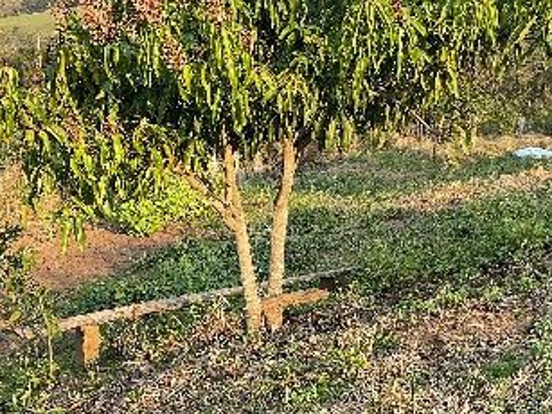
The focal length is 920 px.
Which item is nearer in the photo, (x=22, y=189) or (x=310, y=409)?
(x=310, y=409)

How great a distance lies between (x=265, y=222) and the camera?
1307 centimetres

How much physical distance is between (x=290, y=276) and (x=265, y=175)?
11.4 meters

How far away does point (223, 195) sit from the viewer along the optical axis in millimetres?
6832

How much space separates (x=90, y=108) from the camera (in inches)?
233

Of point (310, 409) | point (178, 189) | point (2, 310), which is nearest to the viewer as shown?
point (310, 409)

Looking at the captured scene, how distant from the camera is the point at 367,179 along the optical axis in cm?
1699

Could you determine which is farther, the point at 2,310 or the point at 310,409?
the point at 2,310

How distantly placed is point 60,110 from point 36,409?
2148mm

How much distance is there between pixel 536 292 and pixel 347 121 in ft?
5.72

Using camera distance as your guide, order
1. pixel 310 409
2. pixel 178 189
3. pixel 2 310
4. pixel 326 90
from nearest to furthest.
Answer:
pixel 310 409 → pixel 326 90 → pixel 2 310 → pixel 178 189

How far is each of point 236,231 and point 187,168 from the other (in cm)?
85

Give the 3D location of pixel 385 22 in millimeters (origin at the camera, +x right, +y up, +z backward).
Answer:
(663, 1113, -5522)

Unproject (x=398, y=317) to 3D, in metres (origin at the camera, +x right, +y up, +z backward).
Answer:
(0.85, -0.77, -6.40)

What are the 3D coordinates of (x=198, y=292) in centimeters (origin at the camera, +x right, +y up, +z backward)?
(-75, -83, -899)

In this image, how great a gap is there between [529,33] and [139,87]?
8.72 ft

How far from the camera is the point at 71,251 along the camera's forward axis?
13.5 m

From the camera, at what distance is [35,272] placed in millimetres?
12163

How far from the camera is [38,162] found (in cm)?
583

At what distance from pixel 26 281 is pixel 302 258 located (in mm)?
3087

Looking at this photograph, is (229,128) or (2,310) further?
(2,310)

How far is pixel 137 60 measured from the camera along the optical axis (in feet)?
17.8

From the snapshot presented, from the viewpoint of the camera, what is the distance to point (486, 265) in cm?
733
